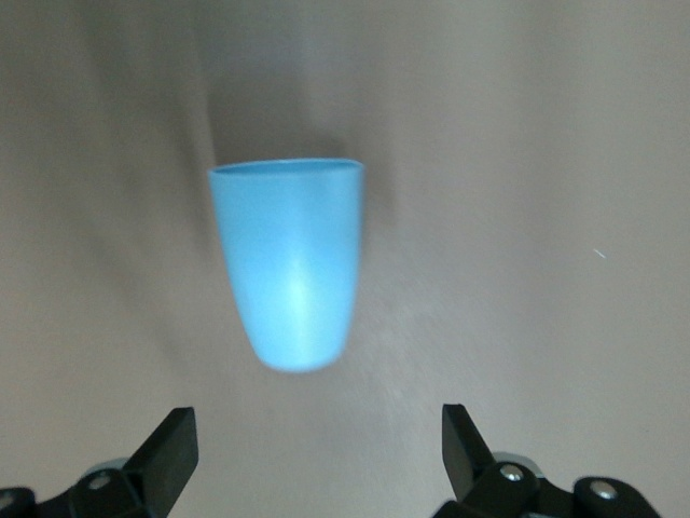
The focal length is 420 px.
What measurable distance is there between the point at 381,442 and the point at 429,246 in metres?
0.14

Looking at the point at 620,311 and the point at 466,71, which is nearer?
the point at 466,71

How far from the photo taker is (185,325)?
27.0cm

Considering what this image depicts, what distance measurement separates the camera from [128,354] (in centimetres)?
27.3

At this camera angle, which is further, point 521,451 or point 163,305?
point 521,451

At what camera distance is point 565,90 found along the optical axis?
24.4 cm

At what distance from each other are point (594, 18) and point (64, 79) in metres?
0.30

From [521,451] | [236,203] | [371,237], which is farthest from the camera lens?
[521,451]

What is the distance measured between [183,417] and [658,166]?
0.966 feet

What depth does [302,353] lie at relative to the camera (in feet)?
0.69

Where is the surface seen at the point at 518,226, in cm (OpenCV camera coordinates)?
(10.7, -2.2, 26.2)

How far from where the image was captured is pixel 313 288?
0.19 m

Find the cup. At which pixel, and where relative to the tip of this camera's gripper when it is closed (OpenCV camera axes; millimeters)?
(289, 266), offset (-15, -57, 23)

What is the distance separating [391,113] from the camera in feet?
0.80

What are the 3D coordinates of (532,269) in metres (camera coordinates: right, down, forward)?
(0.119, 0.006, 0.269)

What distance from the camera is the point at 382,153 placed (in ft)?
0.82

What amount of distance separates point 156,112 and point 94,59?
4.3 cm

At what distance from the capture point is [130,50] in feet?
0.77
